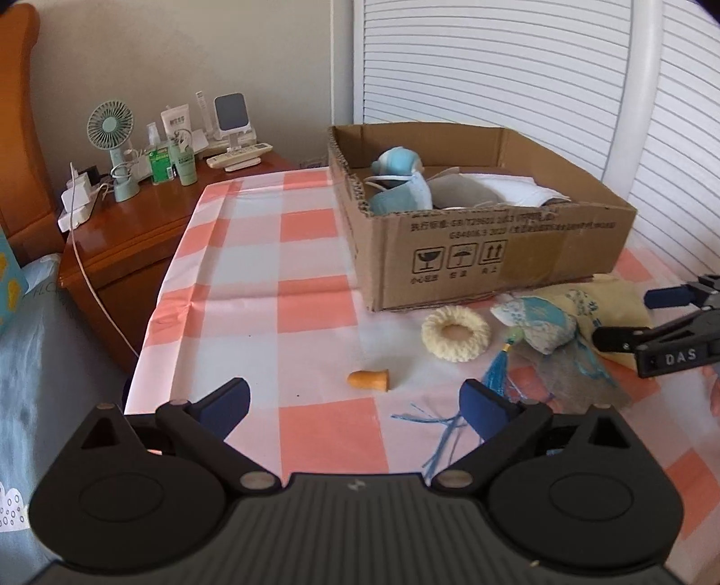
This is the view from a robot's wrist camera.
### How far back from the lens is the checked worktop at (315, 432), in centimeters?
17.1 cm.

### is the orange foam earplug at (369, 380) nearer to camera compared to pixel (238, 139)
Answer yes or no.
Yes.

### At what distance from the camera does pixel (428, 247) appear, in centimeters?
19.9 cm.

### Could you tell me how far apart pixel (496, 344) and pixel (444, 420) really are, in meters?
0.069 m.

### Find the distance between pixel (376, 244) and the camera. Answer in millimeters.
190 mm.

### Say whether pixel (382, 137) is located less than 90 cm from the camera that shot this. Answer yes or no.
Yes.

